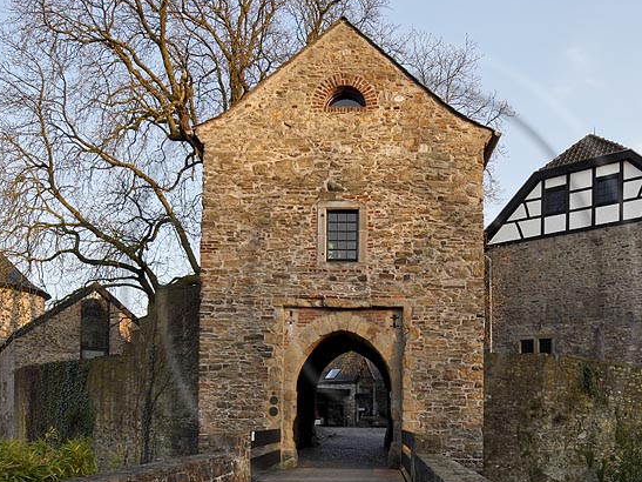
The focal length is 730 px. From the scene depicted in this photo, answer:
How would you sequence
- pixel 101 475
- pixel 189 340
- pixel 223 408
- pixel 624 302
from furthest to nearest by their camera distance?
pixel 624 302 > pixel 189 340 > pixel 223 408 > pixel 101 475

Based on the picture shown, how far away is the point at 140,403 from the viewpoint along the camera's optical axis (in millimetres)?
16817

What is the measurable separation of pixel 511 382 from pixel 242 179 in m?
6.93

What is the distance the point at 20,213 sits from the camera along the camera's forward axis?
17.1 m

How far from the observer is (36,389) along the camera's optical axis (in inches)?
841

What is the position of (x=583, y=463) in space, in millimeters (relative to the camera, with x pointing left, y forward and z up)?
(-5762, 15434, -4870)

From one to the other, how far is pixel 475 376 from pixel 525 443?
3.25 m

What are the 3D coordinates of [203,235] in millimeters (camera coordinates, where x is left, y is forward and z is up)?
(2095, 13478, 82)

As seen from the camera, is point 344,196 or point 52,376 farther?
point 52,376

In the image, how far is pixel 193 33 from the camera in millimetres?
20047

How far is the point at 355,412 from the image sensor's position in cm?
3616

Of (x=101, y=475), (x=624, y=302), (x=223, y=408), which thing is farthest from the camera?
(x=624, y=302)

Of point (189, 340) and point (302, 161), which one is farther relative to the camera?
point (189, 340)

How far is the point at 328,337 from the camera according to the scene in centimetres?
1443

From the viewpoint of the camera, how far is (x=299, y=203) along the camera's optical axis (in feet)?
44.4

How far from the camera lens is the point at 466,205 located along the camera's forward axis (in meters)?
13.3

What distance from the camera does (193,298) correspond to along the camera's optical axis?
54.1 ft

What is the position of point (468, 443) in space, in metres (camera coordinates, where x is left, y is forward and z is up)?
(-2.61, 12.61, -3.57)

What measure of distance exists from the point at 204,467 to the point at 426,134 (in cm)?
744

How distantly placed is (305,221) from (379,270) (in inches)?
63.7

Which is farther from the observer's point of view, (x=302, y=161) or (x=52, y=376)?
(x=52, y=376)

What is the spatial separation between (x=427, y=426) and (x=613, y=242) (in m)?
10.8

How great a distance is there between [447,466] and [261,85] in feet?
27.2
